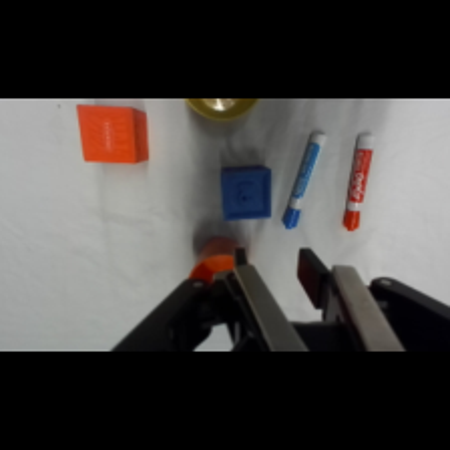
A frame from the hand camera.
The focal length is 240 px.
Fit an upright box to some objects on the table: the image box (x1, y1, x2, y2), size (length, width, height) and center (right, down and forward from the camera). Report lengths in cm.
orange cube: [76, 104, 149, 163], [5.9, 5.6, 5.2], [-12.2, -10.2, 28.3] cm

